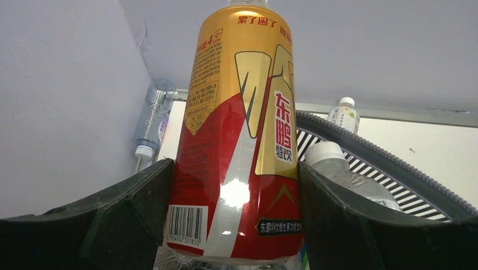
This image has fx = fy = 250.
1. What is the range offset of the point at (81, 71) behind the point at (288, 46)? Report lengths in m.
0.18 metres
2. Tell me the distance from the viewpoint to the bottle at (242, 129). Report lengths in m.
0.11 metres
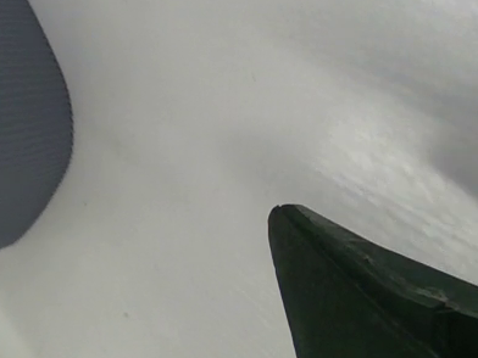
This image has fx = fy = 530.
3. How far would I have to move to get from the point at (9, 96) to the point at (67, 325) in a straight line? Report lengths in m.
0.18 metres
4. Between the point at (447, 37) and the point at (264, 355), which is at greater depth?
The point at (264, 355)
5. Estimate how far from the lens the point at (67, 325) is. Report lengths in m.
0.36 metres
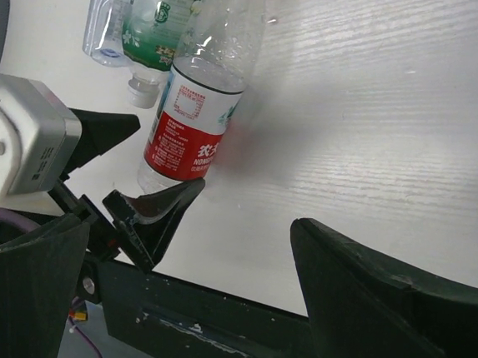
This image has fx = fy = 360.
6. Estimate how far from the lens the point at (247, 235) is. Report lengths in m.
0.36 metres
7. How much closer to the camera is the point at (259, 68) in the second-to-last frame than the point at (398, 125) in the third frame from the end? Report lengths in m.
0.33 metres
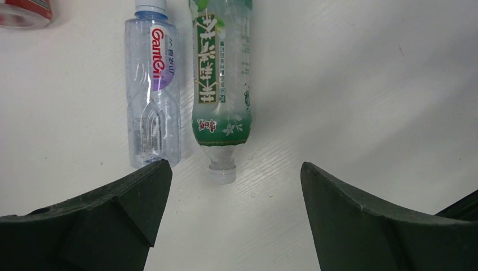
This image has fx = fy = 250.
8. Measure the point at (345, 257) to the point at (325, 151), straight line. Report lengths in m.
0.24 metres
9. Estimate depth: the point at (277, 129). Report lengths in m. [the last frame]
0.30 metres
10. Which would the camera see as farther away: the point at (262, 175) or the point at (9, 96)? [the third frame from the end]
The point at (9, 96)
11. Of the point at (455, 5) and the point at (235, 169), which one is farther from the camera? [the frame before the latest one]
The point at (235, 169)
